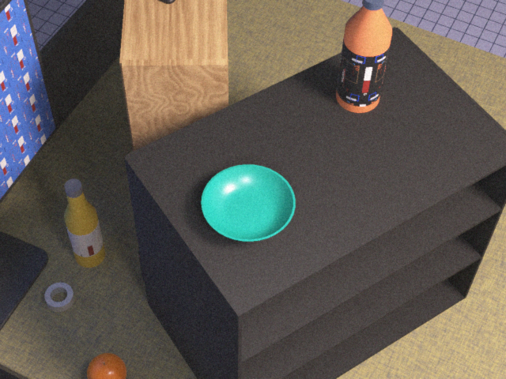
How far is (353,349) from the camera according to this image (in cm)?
165.9

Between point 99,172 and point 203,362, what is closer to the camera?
point 203,362

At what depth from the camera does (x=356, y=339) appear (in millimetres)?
1672

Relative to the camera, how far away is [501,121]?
6.552ft

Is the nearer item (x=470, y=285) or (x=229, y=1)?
(x=470, y=285)

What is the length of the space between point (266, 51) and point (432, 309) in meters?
0.75

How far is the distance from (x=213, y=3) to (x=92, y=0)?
524mm

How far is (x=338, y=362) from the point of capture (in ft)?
5.39

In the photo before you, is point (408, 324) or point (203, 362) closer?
point (203, 362)

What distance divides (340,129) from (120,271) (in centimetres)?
59.6

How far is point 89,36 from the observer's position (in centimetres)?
193.6

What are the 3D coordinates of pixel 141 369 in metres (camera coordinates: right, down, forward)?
(-0.203, 0.327, 1.636)

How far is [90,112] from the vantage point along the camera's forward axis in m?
2.00

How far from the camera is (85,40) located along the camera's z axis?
1927 millimetres

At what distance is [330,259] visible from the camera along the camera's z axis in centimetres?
124.8

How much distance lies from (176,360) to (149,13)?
62.9 cm

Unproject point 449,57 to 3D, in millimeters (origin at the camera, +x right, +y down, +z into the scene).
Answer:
(461, -311, 2112)

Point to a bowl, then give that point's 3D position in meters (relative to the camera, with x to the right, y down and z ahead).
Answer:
(248, 203), at (-0.006, 0.020, 1.297)
